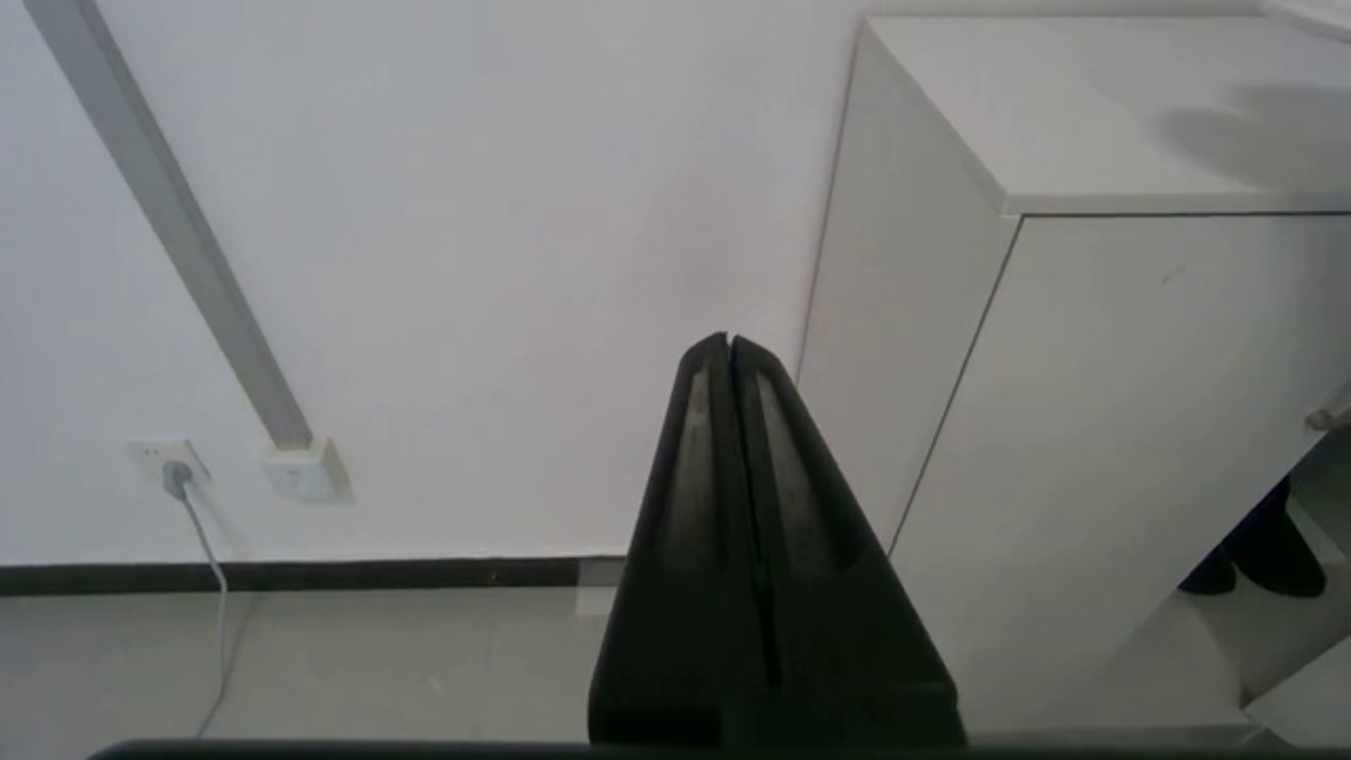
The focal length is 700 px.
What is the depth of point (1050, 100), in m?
0.331
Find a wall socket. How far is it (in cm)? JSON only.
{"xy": [153, 450], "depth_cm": 73.5}
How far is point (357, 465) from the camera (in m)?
0.756
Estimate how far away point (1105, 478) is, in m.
0.390
